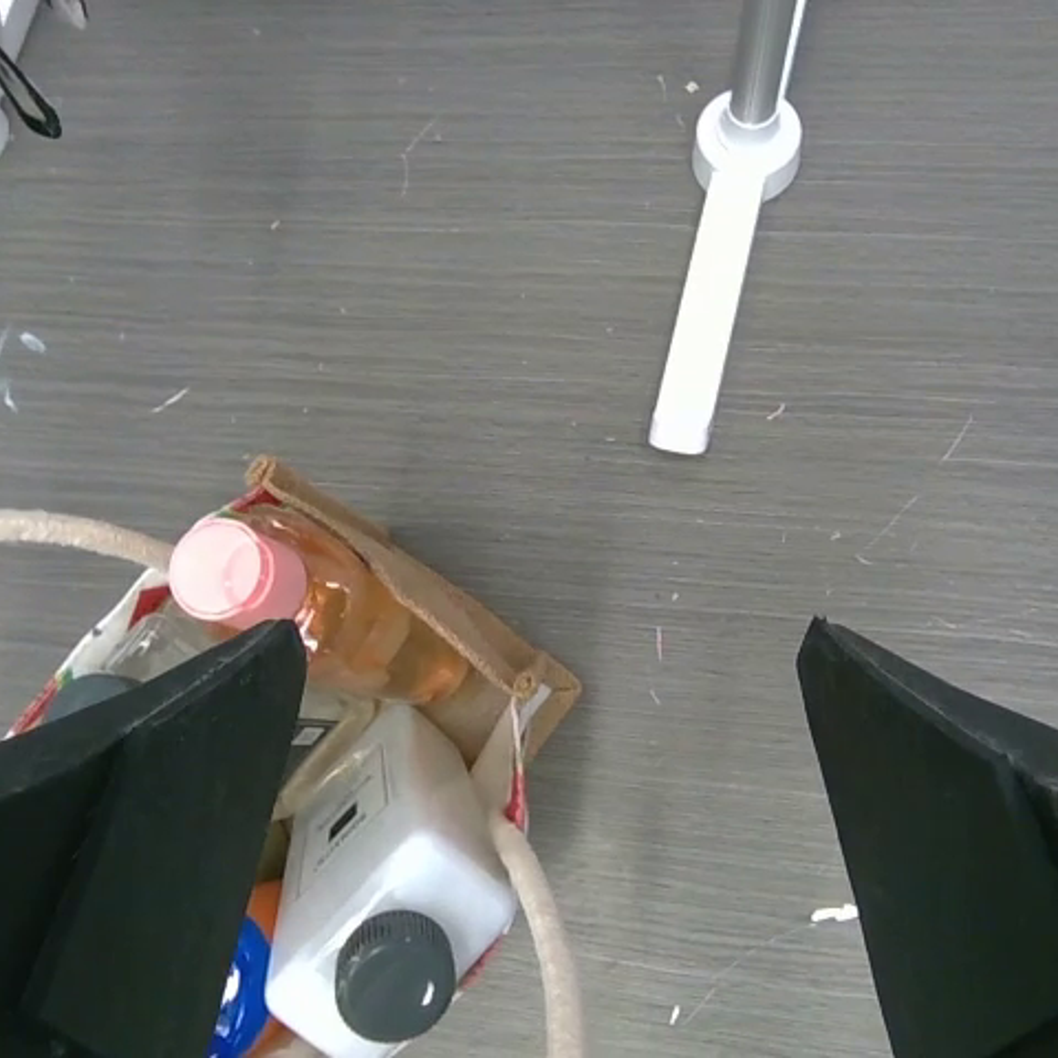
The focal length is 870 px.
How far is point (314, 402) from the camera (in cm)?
48.6
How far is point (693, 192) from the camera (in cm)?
49.1
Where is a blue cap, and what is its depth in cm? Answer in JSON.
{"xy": [243, 1019], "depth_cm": 28.3}
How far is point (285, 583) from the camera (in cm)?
26.6
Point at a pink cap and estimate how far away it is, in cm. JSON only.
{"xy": [232, 574], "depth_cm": 25.4}
